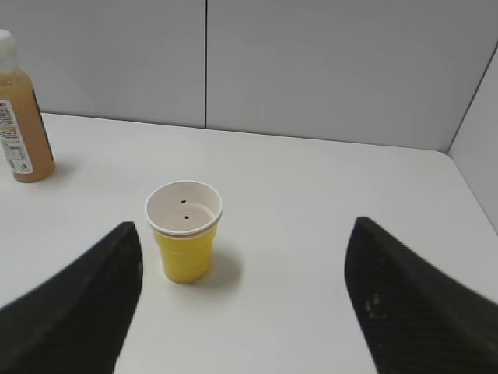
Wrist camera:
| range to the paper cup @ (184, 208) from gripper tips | 273 millimetres. |
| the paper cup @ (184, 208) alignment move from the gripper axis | Left 59 millimetres, down 119 millimetres. |
